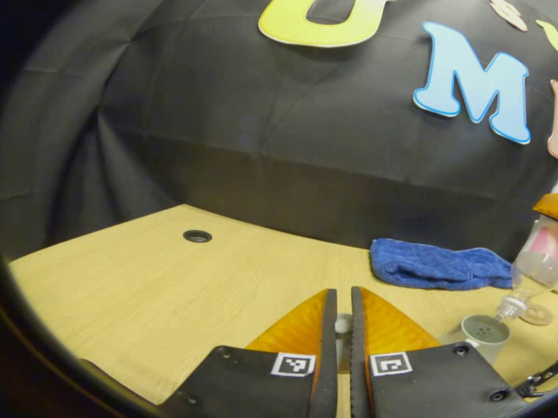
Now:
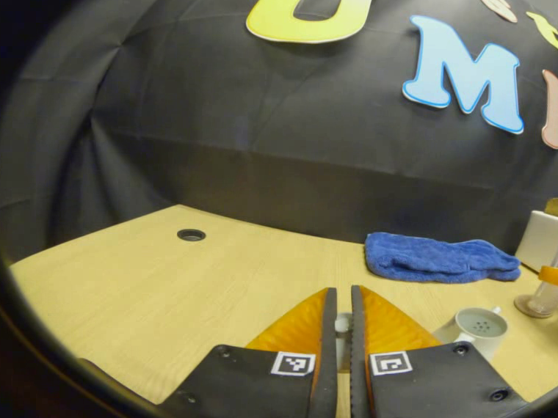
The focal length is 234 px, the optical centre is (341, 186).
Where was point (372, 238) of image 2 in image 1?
[378, 244]
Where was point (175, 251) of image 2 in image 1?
[180, 253]
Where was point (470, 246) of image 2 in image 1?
[473, 253]
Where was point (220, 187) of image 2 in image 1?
[227, 188]
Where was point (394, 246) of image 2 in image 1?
[399, 253]
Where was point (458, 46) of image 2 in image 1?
[469, 54]
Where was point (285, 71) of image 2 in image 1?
[297, 75]
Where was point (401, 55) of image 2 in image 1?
[413, 62]
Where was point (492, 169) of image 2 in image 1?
[498, 178]
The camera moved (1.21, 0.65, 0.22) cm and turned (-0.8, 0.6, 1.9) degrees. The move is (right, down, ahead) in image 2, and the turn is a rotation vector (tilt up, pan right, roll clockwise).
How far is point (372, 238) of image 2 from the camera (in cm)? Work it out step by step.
Same point in image 1: (378, 244)
Lens distortion: too large to triangulate
Depth by eye ≈ 53.6 cm
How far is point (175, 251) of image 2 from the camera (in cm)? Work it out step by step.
Same point in image 1: (180, 253)
Lens distortion: too large to triangulate
Depth by eye ≈ 30.8 cm
